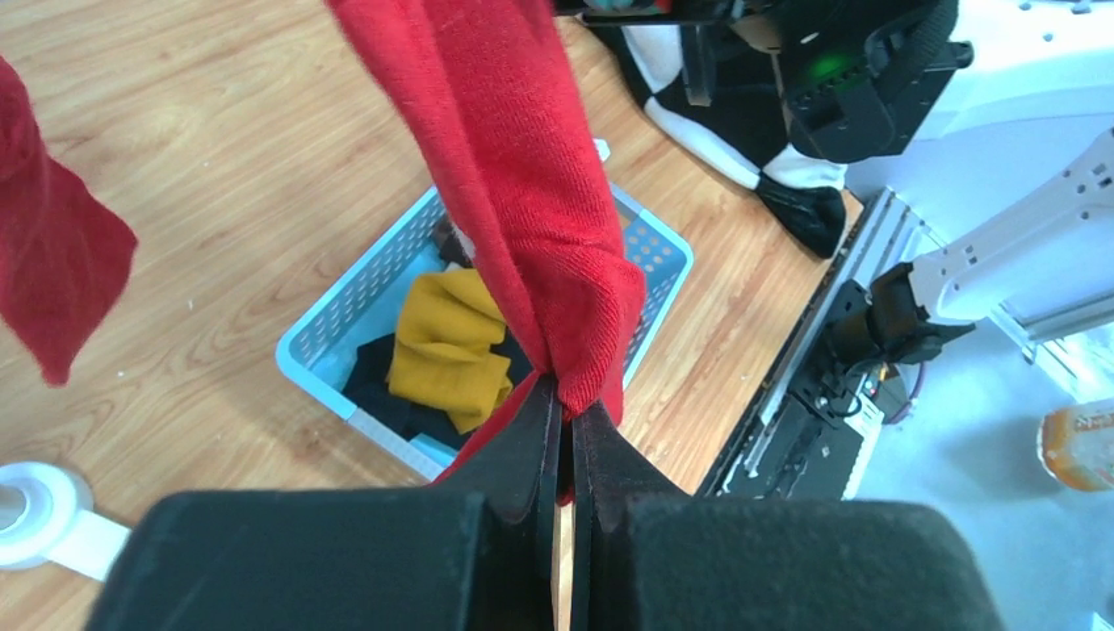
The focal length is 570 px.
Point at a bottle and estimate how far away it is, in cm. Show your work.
Position in the image: (1077, 427)
Endpoints: (1075, 405), (1075, 488)
Size in pixels = 488 − 405 = 83 px
True size ≈ 10.1 cm
Distance from the camera = focal length × true size ÷ size in pixels = 570 × 10.1 ÷ 83 = 69.4 cm
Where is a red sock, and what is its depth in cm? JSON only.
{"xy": [465, 62], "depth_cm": 10.7}
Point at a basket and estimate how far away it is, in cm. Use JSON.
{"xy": [350, 318], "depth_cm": 43.8}
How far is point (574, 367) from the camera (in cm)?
12.3
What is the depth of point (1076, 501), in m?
0.711
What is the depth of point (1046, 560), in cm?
65.3
